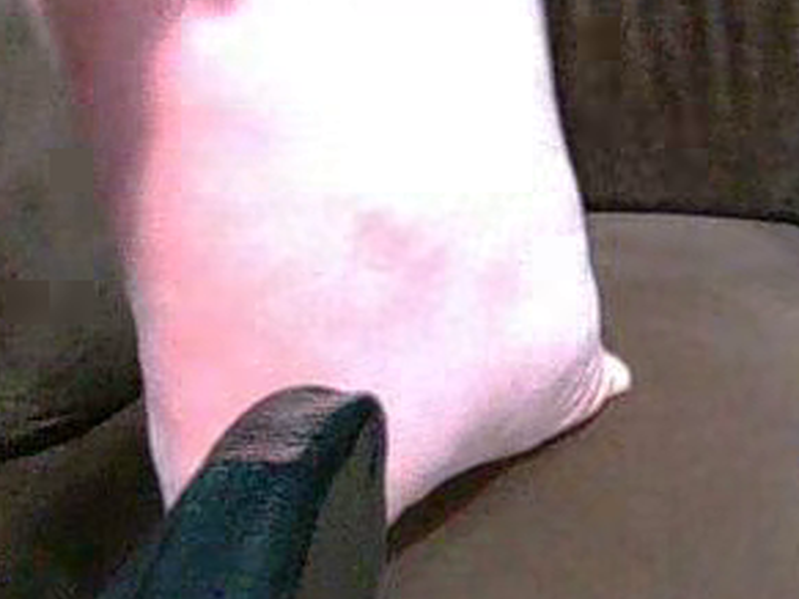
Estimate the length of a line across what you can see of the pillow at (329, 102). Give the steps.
Actual size ≈ 21.6 cm
Endpoints: (103, 177), (542, 32)
Apparent size = √((542 − 103)² + (177 − 32)²) = 462 px
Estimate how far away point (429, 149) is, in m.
0.49
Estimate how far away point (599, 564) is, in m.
0.54
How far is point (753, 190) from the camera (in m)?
0.75
